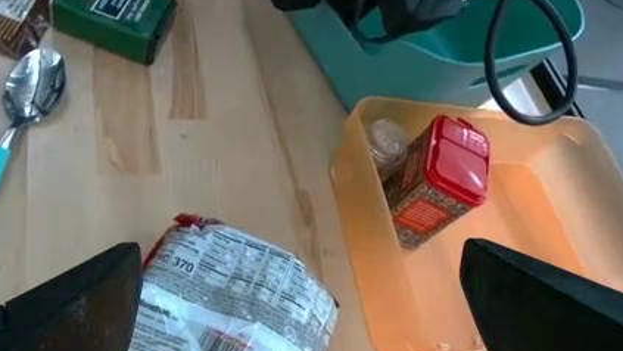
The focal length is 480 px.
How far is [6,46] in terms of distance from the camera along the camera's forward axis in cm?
33.0

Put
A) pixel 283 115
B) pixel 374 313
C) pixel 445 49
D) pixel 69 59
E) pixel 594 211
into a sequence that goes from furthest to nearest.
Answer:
pixel 445 49 > pixel 594 211 > pixel 283 115 > pixel 69 59 > pixel 374 313

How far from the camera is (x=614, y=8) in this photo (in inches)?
119.56

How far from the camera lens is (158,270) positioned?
0.27 metres

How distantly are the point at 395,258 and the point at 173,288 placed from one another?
13.4cm

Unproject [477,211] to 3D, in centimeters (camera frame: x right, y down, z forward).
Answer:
(14.6, 3.2, 44.0)

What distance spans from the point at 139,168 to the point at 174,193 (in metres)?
0.03

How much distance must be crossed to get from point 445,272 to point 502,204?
10.8cm

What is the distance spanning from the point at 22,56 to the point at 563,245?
482 millimetres

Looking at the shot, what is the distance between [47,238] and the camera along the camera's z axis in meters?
0.28

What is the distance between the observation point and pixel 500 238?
0.43 metres

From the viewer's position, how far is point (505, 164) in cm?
48.9

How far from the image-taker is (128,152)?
332 mm

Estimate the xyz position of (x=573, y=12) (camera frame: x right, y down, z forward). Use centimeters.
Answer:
(23.5, -14.7, 45.6)

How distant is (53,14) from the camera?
34.7 cm

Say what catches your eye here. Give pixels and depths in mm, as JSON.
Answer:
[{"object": "ramen packet", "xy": [218, 336], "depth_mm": 255}]

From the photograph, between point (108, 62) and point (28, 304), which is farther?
point (108, 62)

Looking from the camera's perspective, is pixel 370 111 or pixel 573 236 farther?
pixel 573 236
